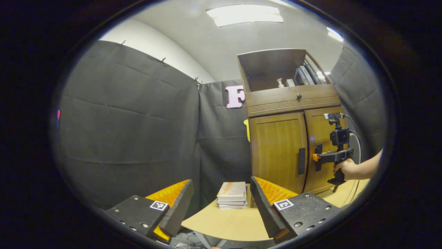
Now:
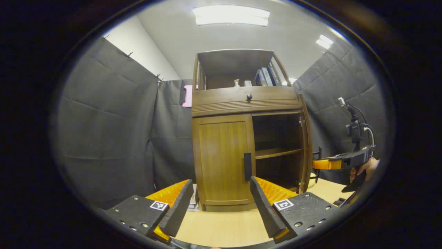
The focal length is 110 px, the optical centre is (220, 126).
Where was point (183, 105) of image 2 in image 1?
[228, 106]
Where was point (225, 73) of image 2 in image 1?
[265, 73]
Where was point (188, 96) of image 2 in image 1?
[231, 97]
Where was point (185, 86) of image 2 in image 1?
[227, 88]
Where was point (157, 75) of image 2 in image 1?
[195, 78]
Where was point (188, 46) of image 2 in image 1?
[221, 48]
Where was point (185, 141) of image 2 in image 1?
[233, 142]
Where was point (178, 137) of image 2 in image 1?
[225, 138]
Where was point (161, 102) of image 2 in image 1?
[206, 104]
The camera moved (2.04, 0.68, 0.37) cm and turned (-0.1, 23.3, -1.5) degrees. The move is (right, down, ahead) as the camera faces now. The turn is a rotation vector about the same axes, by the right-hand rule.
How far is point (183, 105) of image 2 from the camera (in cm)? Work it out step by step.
Match in image 1: (228, 106)
Lens distortion: small
With the camera's turn undone = (228, 106) rotated by (0.1, -23.3, 1.5) degrees = (182, 104)
Shift in x = 182 - 183 = -1 px, too small to triangulate
Depth ≈ 108.8 cm
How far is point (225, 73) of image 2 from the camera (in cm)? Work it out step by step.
Match in image 1: (265, 73)
Lens distortion: too large to triangulate
Depth ≈ 86.2 cm
